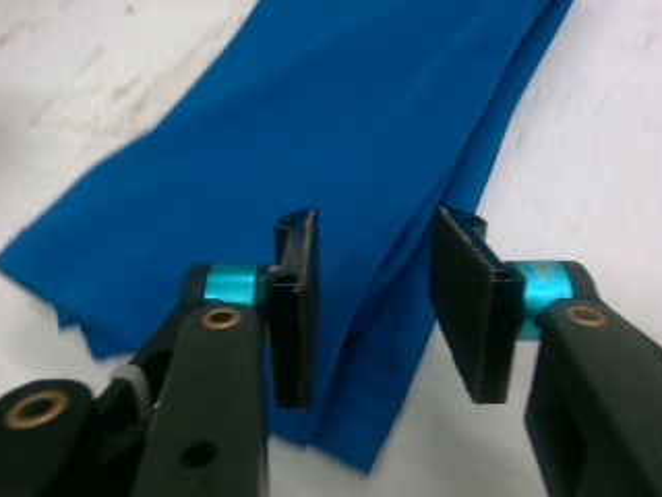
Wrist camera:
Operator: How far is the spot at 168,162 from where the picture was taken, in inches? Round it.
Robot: 8in
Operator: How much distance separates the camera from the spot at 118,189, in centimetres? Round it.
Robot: 21cm
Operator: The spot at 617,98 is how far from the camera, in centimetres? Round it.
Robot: 15cm
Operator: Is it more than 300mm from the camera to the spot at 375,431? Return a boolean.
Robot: false
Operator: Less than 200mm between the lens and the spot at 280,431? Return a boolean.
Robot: true
